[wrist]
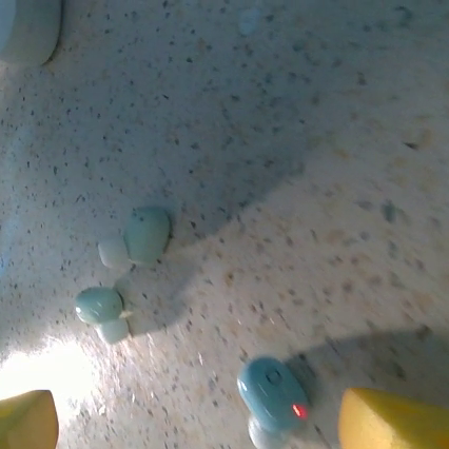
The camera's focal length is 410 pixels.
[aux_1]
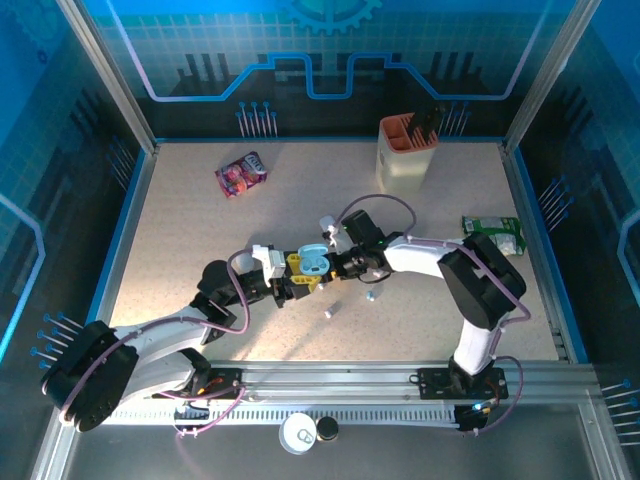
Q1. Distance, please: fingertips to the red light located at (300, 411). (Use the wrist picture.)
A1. about 3.3cm

